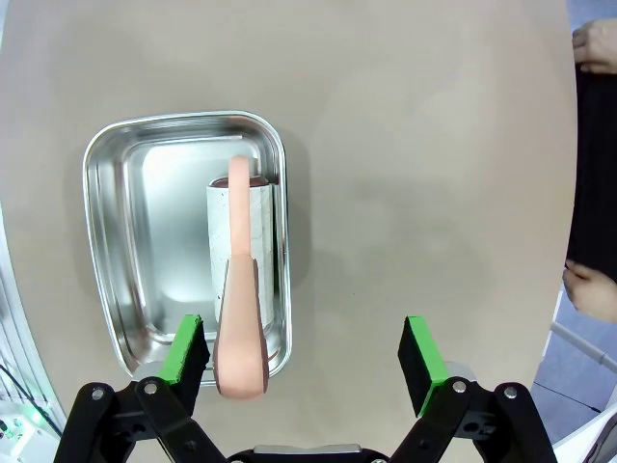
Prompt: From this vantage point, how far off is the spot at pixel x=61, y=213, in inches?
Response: 9.2

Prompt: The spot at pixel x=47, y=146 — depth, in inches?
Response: 8.6

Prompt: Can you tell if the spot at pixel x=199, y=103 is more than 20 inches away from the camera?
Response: no

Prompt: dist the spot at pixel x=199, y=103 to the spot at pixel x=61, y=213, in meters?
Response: 0.144

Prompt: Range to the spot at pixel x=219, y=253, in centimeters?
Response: 22.3

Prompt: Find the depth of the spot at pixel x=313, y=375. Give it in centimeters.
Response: 31.3

